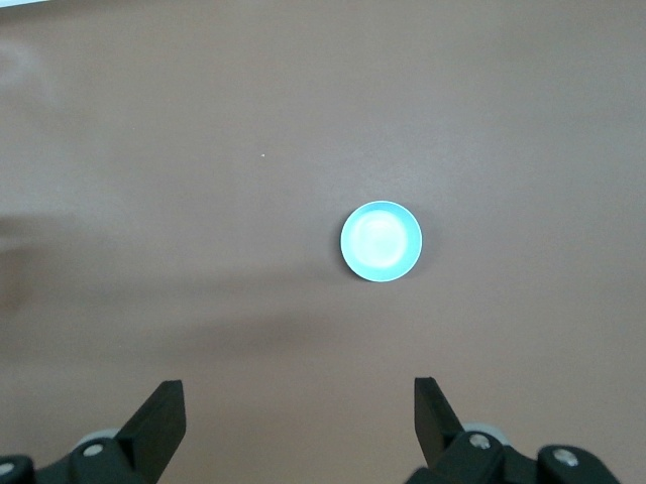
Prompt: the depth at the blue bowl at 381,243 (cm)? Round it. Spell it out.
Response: sixty-two centimetres

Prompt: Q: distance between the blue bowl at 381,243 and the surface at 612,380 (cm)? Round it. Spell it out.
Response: forty-four centimetres

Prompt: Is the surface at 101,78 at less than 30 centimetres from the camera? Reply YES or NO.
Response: NO

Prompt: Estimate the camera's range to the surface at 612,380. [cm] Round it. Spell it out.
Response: sixty-three centimetres

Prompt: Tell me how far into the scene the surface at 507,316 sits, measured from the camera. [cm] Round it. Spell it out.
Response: sixty-three centimetres

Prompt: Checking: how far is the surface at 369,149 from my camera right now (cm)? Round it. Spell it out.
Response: sixty-one centimetres

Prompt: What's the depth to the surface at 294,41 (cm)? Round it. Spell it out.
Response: sixty centimetres

